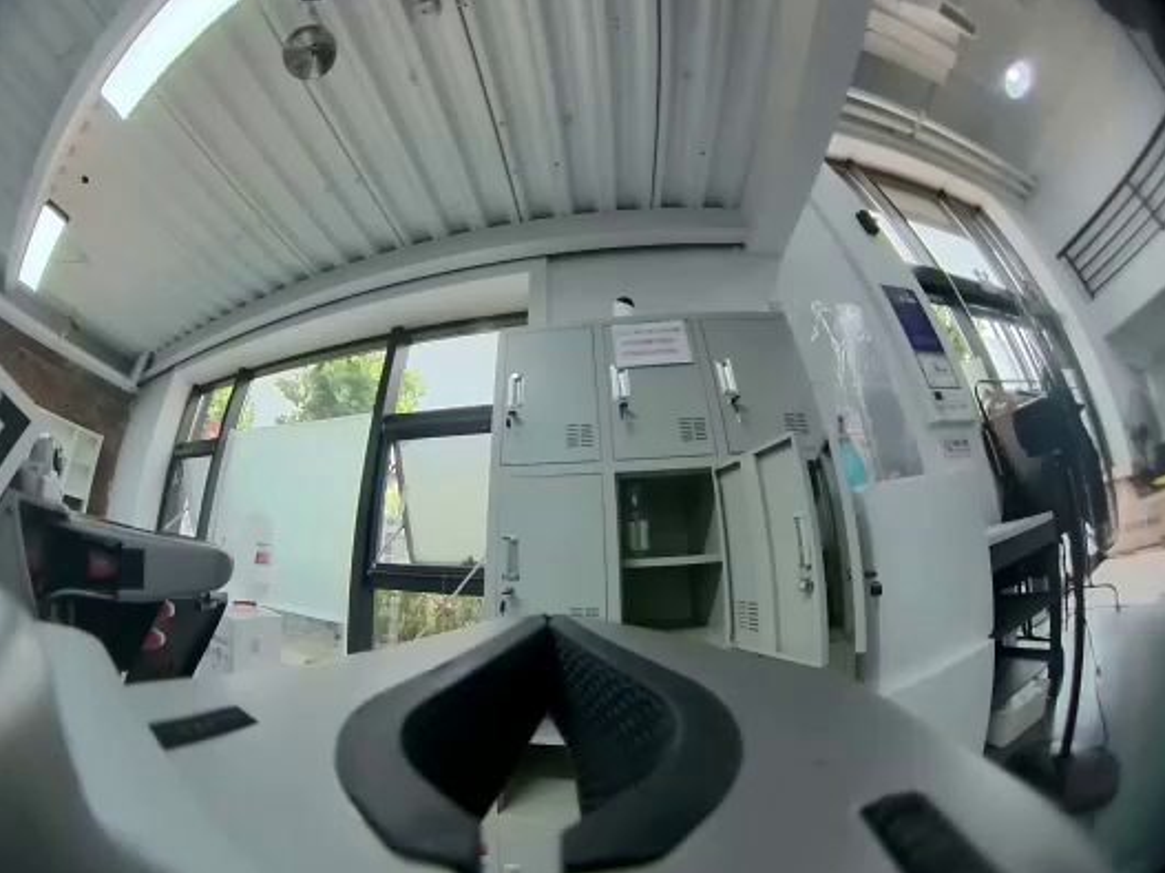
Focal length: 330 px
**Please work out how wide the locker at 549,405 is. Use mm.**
I'd say 270 millimetres.

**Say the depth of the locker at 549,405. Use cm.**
Around 89.8 centimetres.

